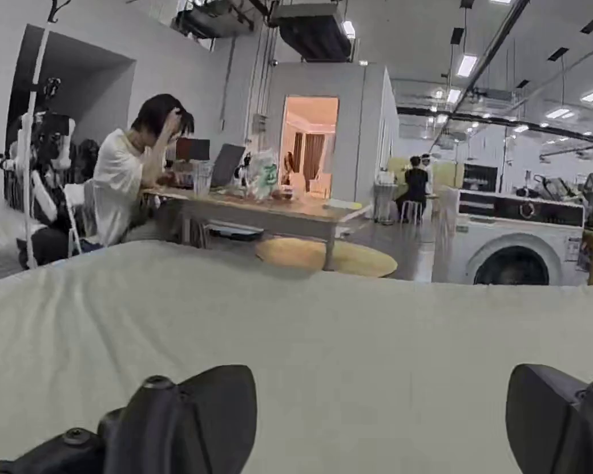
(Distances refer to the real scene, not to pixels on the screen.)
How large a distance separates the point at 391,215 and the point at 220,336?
6017 mm

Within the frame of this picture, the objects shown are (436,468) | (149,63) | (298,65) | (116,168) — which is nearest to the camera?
(436,468)

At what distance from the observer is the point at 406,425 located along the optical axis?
1.105 ft

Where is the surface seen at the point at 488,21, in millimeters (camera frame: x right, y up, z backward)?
(4124, 5043, -5433)

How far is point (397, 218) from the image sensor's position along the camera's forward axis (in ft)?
19.972

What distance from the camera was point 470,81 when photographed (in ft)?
20.780

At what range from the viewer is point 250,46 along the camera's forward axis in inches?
220.52

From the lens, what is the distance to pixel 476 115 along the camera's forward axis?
6.562 meters

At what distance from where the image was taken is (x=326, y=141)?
6.309 metres

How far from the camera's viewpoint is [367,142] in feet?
19.493

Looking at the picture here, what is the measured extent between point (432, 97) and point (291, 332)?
785.6 cm

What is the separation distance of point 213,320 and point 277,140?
6.092 m

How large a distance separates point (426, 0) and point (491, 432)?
25.941 feet

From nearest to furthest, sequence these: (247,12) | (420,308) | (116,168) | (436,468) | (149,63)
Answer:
(436,468) → (420,308) → (116,168) → (149,63) → (247,12)

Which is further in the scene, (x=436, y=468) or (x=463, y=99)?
(x=463, y=99)

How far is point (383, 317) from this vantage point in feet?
2.175

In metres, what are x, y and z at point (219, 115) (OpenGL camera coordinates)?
(-1.571, 2.294, -5.991)

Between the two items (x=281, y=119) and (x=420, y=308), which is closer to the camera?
(x=420, y=308)

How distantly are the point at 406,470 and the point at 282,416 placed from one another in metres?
0.159

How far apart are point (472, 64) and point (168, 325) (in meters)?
7.353

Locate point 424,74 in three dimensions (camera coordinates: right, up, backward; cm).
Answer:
(292.9, 395.1, -672.7)

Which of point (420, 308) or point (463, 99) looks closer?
point (420, 308)

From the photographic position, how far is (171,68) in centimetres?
478.0
